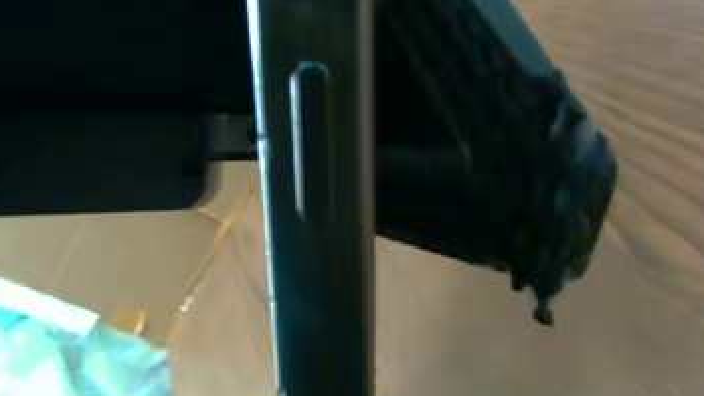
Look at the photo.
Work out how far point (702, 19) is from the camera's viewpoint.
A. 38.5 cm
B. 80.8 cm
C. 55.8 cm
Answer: A. 38.5 cm
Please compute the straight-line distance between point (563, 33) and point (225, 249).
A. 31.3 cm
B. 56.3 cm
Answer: B. 56.3 cm
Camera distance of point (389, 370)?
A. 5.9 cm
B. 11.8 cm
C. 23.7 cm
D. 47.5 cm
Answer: D. 47.5 cm
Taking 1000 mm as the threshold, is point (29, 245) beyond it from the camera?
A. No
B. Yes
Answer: A. No
